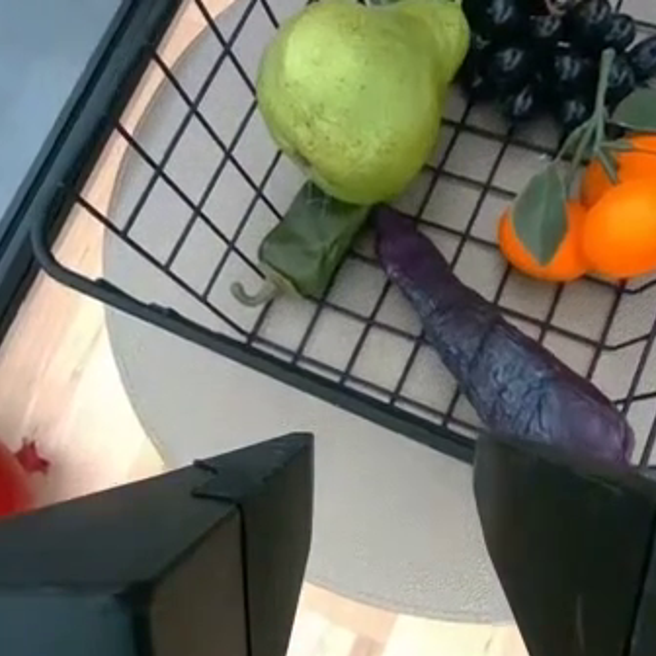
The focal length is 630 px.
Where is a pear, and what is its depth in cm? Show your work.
Position in the image: (360, 61)
Edges: (264, 54), (439, 114)
Size in the image = √((439 − 264)² + (114 − 54)²) = 185 px
True size ≈ 7.4 cm
Distance = focal length × true size / size in the image = 630 × 7.4 / 185 = 25.2 cm
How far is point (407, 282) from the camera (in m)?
0.298
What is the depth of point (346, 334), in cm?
31.7
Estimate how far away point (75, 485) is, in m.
0.311
